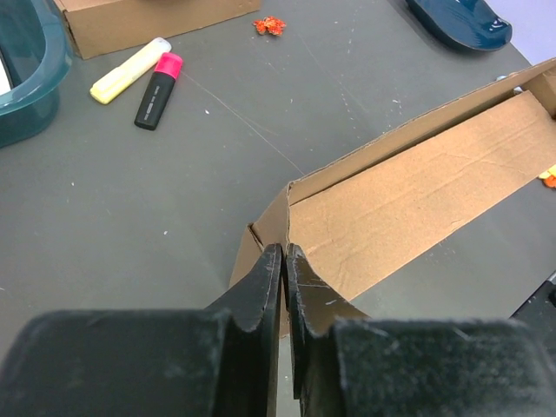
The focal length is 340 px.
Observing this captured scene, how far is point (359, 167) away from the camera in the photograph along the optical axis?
0.195 metres

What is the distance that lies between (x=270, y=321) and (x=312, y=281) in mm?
21

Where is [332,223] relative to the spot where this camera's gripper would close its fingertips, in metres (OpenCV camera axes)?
(0.026, -0.011, 0.034)

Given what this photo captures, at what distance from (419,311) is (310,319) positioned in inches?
13.66

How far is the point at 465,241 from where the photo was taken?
0.424m

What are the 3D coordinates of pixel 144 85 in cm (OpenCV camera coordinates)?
(-16.6, -14.9, 40.6)

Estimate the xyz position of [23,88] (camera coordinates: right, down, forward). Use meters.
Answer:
(-0.221, -0.103, 0.286)

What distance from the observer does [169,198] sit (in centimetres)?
35.9

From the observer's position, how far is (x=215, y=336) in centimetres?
3.8

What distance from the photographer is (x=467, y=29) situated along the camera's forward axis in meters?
0.581

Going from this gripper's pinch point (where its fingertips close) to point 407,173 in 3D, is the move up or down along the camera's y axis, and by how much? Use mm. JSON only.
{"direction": "up", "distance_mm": 41}

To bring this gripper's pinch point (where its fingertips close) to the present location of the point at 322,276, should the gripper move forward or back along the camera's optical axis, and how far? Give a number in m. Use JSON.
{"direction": "forward", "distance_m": 0.022}

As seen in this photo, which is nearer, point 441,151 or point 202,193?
point 441,151

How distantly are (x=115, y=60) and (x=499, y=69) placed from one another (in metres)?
0.605

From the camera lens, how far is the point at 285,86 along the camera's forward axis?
17.98 inches

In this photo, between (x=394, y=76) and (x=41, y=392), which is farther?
(x=394, y=76)

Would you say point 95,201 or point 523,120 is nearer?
point 523,120

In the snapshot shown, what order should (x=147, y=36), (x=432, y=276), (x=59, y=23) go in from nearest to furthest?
(x=59, y=23), (x=432, y=276), (x=147, y=36)

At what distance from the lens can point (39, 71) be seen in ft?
0.964

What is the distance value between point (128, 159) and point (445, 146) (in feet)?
1.018

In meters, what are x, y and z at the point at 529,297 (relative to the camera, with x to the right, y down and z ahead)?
(0.305, 0.109, 0.414)

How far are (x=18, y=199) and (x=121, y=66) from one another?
184 mm

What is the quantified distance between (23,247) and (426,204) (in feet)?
1.131

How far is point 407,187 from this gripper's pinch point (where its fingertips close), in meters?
0.097

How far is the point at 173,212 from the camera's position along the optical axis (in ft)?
1.162

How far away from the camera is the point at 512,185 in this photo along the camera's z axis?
8.70 inches

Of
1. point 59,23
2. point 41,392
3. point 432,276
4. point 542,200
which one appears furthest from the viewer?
point 542,200
